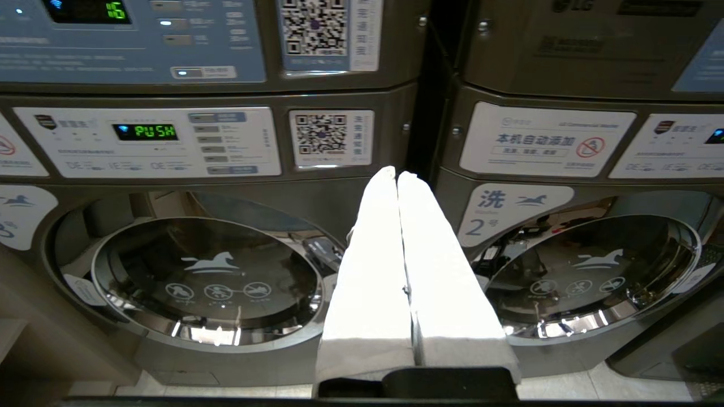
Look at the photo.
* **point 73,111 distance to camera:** 40.3 centimetres
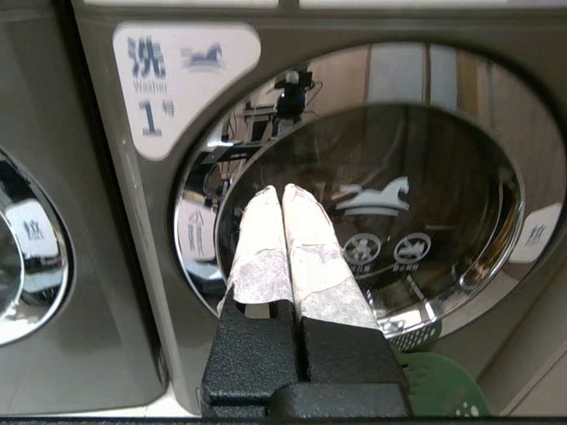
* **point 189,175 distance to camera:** 46.7 centimetres
